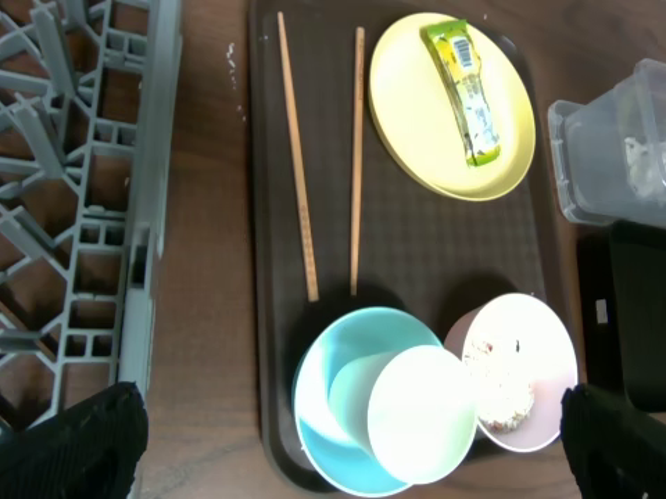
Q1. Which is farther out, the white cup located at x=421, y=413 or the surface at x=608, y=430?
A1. the white cup located at x=421, y=413

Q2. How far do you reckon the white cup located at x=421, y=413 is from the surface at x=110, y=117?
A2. 27.6 centimetres

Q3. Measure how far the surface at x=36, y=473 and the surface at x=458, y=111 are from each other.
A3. 42.0 centimetres

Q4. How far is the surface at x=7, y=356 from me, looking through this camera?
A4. 25.8 centimetres

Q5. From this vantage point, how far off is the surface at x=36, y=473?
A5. 6.8 centimetres

